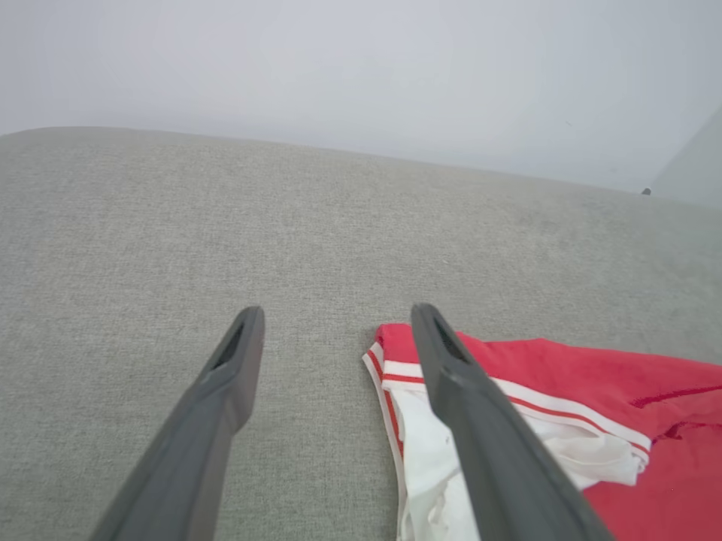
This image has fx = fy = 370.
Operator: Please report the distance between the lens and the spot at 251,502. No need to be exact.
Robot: 19 centimetres
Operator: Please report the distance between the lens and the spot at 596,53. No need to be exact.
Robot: 51 centimetres
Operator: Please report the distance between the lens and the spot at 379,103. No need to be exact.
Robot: 52 centimetres
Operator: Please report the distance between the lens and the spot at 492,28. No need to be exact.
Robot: 47 centimetres
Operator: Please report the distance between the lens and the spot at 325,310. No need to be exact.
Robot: 26 centimetres
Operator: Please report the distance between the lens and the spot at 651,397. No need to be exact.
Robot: 26 centimetres
